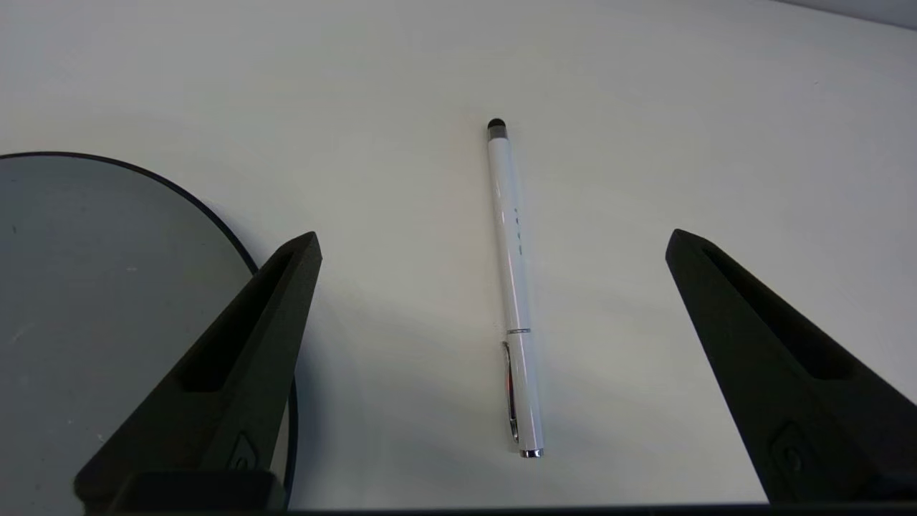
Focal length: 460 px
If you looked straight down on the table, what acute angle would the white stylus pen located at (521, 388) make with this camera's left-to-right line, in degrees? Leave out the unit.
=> 86
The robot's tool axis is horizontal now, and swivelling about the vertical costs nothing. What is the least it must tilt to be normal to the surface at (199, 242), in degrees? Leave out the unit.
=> 62
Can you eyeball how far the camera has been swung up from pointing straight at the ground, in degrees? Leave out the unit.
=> 13
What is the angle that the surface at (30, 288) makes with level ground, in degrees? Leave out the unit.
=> 6
